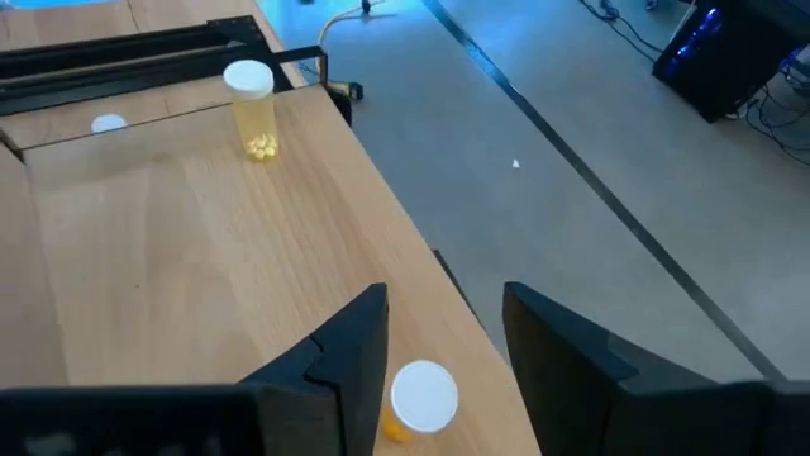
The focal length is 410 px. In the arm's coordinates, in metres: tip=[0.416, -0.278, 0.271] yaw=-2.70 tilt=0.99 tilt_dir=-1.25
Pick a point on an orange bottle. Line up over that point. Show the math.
Orange bottle: pixel (418, 403)
Where the gripper would land: (411, 370)
Offset right in the picture ~ 0.003 m
Offset up in the picture ~ -0.012 m
Picture right, in the arm's axes = (cos(yaw), sin(yaw)) = (cos(-2.70), sin(-2.70)) = (-0.904, -0.427)
Picture up, in the arm's axes = (-sin(yaw), cos(yaw)) = (0.427, -0.904)
Move = offset right * picture right + offset up * picture up = 0.003 * (-0.904, -0.427) + (-0.012) * (0.427, -0.904) = (-0.008, 0.010) m
New position = tip + move = (0.416, -0.278) + (-0.008, 0.010) = (0.408, -0.268) m
Length of the move = sqrt((-0.008)**2 + 0.010**2) = 0.013 m
Lined up before the move (within 0.02 m)? 0.013 < 0.02, so yes
